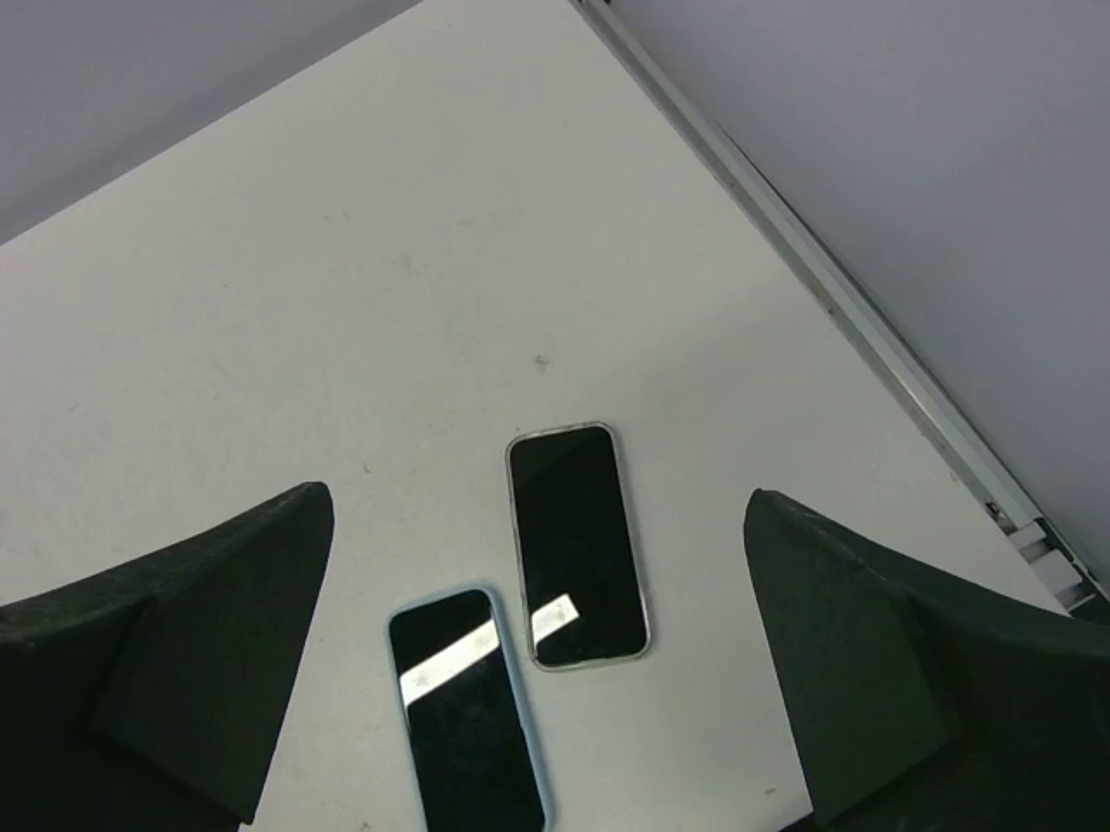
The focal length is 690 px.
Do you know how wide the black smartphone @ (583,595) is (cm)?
Roughly 7.3 cm.
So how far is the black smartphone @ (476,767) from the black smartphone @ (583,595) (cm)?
Roughly 11.9 cm.
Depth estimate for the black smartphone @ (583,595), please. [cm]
Roughly 42.2 cm.
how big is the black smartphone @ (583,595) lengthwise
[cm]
Roughly 14.9 cm.
